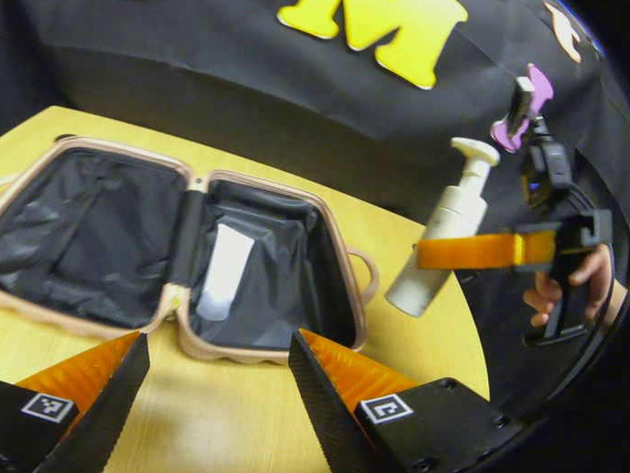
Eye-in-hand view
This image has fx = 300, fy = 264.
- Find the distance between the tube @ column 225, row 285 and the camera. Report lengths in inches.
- about 12.8 in
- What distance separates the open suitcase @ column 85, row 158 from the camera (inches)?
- about 11.6 in
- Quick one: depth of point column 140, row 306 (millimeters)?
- about 215 mm
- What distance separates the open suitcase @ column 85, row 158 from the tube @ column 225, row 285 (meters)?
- about 0.286 m
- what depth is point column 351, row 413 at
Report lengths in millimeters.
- about 82 mm
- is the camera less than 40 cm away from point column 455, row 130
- no
